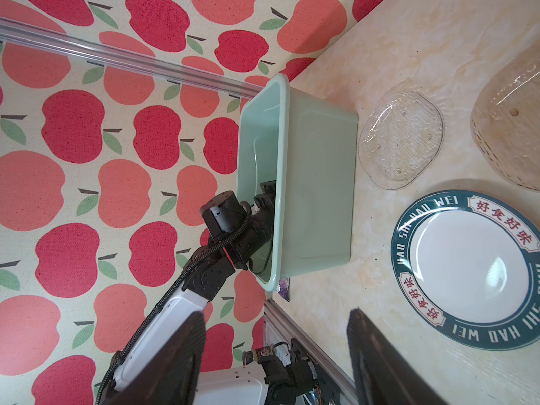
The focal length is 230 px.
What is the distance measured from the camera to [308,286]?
2.034ft

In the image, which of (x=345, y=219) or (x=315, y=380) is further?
(x=315, y=380)

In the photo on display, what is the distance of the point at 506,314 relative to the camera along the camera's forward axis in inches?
10.03

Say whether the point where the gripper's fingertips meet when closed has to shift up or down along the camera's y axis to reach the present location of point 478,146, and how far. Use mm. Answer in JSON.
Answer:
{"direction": "up", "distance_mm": 110}

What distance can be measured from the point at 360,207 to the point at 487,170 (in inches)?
8.23

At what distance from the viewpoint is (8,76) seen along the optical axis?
1.837 ft

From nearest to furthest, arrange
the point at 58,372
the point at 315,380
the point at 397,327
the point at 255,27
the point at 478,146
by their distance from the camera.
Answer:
the point at 478,146, the point at 397,327, the point at 255,27, the point at 315,380, the point at 58,372

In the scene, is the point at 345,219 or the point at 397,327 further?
the point at 345,219

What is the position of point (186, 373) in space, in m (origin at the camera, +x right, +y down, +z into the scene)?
(-0.029, 0.055, 0.081)

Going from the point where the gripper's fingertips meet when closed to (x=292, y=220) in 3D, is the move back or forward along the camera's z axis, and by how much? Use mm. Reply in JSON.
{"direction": "forward", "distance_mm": 296}

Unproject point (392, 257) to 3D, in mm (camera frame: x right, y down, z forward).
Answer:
(203, 85, 373)

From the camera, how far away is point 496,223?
26.0 cm

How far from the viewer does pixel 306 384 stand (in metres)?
0.55

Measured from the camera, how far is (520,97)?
24.3cm

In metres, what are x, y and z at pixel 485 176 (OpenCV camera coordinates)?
(0.271, -0.031, 0.274)

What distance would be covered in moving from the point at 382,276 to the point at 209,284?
0.31 meters

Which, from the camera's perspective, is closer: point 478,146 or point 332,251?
point 478,146

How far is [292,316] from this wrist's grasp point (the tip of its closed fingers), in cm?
66.9

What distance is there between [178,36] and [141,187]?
408 millimetres

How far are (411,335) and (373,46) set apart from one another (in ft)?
1.62

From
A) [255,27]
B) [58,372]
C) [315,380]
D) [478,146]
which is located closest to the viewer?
[478,146]

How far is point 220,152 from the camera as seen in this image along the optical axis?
79.5cm

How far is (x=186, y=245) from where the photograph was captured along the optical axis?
29.72 inches

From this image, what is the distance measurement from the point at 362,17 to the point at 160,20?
463 mm

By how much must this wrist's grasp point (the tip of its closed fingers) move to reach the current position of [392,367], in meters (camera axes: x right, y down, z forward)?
(0.033, -0.003, -0.032)

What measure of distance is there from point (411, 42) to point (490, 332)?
0.41 m

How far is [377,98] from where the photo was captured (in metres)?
0.42
